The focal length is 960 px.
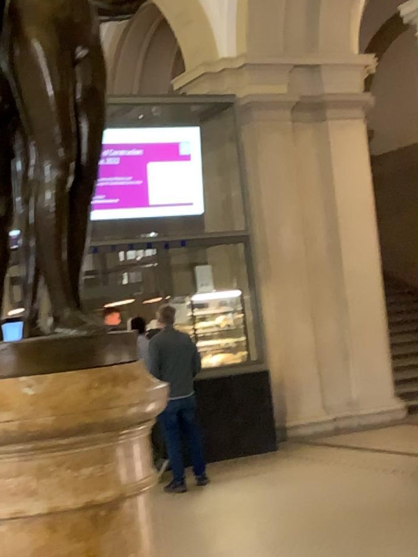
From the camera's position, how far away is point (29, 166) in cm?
163

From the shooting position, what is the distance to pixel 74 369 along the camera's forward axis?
158 centimetres

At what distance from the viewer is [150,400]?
166 cm

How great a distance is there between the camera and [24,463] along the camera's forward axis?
1.54 metres

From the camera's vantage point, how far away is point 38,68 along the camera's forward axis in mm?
1632
